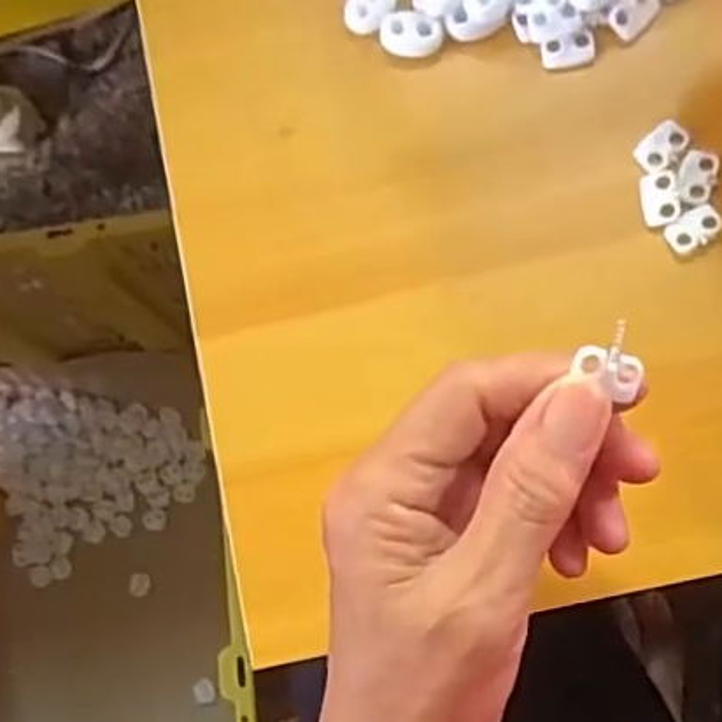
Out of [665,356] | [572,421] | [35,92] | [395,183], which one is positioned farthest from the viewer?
[35,92]

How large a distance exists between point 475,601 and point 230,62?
0.245m

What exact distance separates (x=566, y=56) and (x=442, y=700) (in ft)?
0.781

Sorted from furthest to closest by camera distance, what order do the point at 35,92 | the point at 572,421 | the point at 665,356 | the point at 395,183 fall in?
the point at 35,92
the point at 395,183
the point at 665,356
the point at 572,421

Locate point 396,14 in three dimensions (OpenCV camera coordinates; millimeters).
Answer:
(15, -121, 378)

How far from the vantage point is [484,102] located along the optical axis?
1.227 ft

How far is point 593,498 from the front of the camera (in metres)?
0.270

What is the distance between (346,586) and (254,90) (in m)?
0.211

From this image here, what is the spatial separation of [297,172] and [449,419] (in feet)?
0.530

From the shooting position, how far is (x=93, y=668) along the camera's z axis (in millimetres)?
892

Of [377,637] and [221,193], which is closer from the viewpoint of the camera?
[377,637]

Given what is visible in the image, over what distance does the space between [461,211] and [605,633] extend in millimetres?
237

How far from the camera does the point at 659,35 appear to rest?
1.173ft

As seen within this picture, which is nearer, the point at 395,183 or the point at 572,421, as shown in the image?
the point at 572,421

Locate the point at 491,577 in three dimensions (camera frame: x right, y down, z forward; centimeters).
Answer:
(3.2, 5.3, 23.1)

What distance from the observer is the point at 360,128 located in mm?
383

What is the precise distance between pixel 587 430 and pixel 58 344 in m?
0.771

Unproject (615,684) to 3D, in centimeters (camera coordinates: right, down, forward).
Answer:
(13.0, 16.4, 47.0)

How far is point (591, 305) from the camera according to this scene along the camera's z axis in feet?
1.159

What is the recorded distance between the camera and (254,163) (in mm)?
384

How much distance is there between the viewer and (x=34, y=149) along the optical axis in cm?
106.2

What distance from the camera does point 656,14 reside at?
36.0 centimetres

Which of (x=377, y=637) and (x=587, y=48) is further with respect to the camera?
(x=587, y=48)
